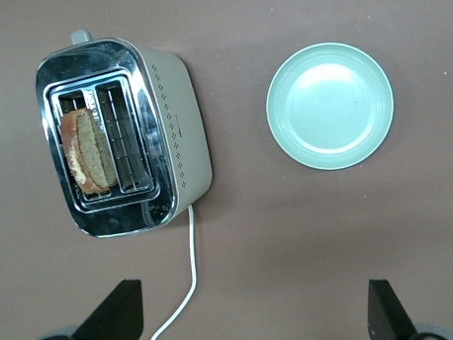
If the camera had to face away from the toaster, which way would it rotate, left or right?
=> right
Relative to the toaster, is steering to the right a move away from or toward it?
=> away from
